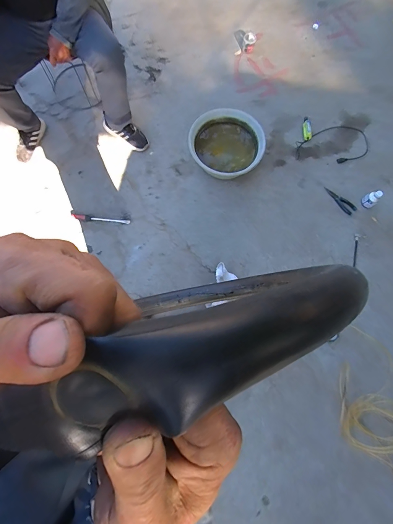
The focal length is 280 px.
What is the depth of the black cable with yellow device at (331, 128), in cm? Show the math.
Edges: (296, 142), (367, 153)
True size across the line of sight ≈ 37.8 cm
Size in pixels = √((367 - 296)² + (153 - 142)²) = 72 px
Distance from the camera = focal length × true size / size in pixels = 280 × 37.8 / 72 = 147.0 cm
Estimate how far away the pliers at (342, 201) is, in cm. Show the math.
Edges: (324, 187), (352, 211)
True size across the line of sight ≈ 19.2 cm
Size in pixels = √((352 - 324)² + (211 - 187)²) = 37 px
Distance from the camera = focal length × true size / size in pixels = 280 × 19.2 / 37 = 145.3 cm
